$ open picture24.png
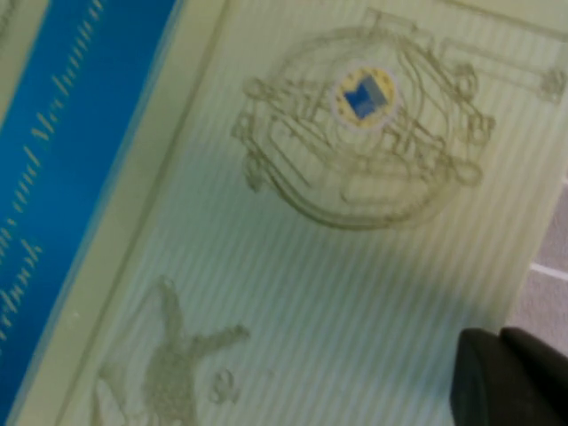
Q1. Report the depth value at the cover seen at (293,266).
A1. Roughly 12.9 cm from the viewpoint.

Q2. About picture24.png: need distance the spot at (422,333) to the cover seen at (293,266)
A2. They're about 3.3 cm apart.

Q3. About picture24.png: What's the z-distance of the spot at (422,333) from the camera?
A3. The depth is 12.3 cm.

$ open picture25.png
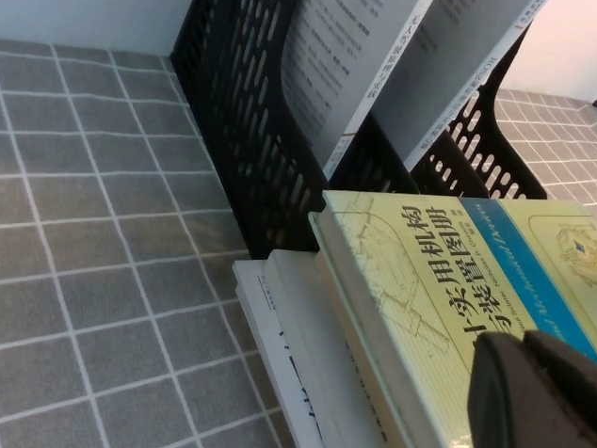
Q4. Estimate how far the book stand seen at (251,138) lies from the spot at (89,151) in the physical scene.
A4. Just about 12.3 cm.

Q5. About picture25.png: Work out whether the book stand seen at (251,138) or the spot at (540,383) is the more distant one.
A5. The book stand seen at (251,138) is more distant.

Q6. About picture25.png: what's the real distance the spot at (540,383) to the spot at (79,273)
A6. Looks like 32.3 cm.

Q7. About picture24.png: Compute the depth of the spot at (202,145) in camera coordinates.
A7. I'd say 13.6 cm.

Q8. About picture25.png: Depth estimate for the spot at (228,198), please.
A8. Roughly 47.5 cm.

